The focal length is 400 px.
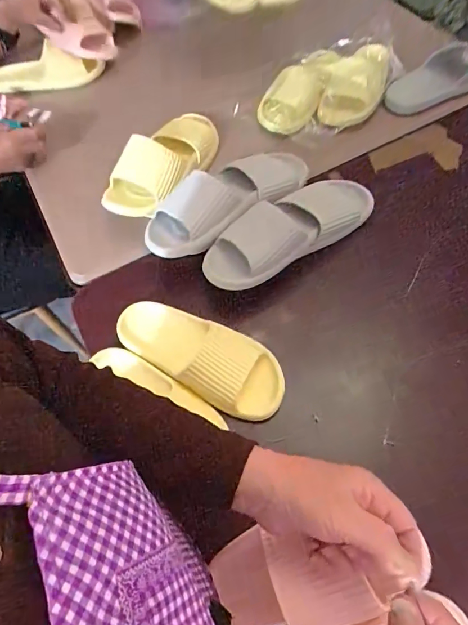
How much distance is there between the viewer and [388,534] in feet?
0.861

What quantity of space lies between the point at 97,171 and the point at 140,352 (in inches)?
28.08

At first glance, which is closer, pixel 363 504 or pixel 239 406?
pixel 363 504

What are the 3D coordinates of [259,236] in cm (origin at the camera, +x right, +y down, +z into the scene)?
(3.6, -10.8, 57.1)

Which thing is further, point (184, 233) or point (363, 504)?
point (184, 233)

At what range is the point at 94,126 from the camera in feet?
3.225

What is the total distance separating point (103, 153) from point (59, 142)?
0.113 metres

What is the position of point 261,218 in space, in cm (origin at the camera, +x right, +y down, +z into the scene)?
(4.0, -13.4, 57.7)

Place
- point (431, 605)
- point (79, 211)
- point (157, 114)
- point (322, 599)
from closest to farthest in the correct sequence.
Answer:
point (431, 605)
point (322, 599)
point (79, 211)
point (157, 114)

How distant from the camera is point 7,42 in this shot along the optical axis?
0.896 m

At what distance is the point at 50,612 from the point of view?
15.6cm

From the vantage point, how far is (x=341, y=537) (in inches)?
10.34

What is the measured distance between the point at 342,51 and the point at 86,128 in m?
0.607

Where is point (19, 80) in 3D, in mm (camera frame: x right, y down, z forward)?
(-469, -508, 881)

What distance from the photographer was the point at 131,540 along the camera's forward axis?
0.205m

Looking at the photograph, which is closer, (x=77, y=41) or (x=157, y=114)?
(x=77, y=41)

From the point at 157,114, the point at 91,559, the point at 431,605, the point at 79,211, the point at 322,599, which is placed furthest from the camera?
the point at 157,114

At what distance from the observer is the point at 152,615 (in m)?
0.191

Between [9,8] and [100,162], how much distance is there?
34.7 cm

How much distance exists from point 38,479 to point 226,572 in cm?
31.5

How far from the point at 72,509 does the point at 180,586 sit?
0.079 metres

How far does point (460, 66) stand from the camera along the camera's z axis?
2.564ft

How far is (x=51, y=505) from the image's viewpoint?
0.590 feet
